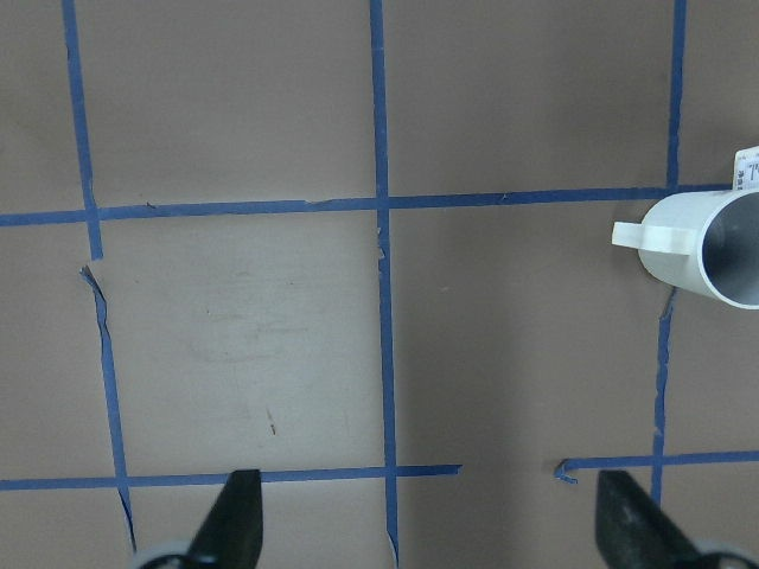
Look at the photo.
I'm teleoperating. How do I nudge the gripper in its own frame to get to the cup at pixel [700, 243]? -> Right: 20 centimetres, then up: 6 centimetres, then forward: 21 centimetres
